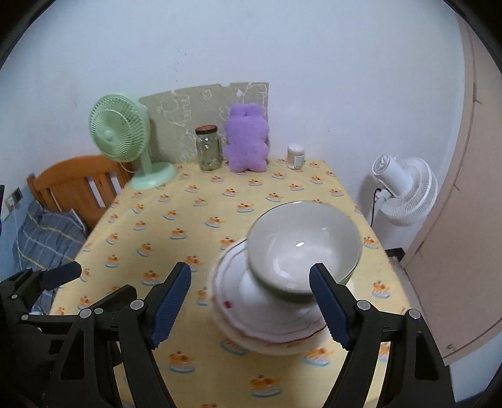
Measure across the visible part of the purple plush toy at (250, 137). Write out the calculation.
Physical size ≈ 12.3 cm
Endpoints: (226, 137), (266, 138)
Apparent size = √((266 - 226)² + (138 - 137)²) = 40 px
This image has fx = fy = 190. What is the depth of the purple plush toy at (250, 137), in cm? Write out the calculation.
Depth = focal length · physical size / apparent size = 190 · 12.3 / 40 = 58.4 cm
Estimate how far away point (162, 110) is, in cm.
55.9
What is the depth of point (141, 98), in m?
0.520
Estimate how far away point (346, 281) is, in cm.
16.5
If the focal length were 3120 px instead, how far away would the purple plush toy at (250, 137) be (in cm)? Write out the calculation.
Depth = focal length · physical size / apparent size = 3120 · 12.3 / 40 = 959.4 cm
